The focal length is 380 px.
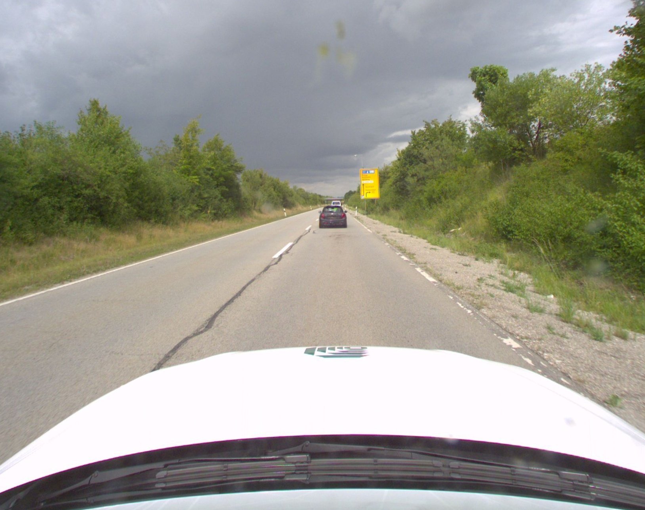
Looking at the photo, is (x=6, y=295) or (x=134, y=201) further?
(x=134, y=201)

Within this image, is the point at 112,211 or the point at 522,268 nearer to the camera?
the point at 522,268

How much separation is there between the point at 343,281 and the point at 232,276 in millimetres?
2407

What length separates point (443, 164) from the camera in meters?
26.9

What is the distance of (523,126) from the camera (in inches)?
786

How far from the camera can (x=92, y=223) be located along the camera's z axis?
1625 cm

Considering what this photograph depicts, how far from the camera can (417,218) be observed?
1111 inches

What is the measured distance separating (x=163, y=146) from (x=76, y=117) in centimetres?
982

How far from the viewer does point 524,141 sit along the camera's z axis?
19.2 m

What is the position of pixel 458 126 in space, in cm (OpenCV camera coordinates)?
(1191, -1107, 3227)

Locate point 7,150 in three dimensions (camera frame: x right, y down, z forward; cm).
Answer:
(-1127, -372, 1363)

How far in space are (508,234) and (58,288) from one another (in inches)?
487

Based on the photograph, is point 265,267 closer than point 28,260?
Yes

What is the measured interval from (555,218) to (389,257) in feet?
13.9

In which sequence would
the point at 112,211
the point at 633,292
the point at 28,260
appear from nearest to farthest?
the point at 633,292 < the point at 28,260 < the point at 112,211

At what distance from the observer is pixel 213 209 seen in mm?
30496

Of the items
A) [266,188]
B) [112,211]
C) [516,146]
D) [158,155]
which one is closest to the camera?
[112,211]

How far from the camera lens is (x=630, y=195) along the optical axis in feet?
23.8

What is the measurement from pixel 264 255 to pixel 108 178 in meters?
10.0

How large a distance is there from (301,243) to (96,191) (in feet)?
29.9

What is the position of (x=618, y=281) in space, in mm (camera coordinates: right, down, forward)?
(5609, 472, 7312)

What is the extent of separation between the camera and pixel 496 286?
7.27 meters

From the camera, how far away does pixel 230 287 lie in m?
7.23
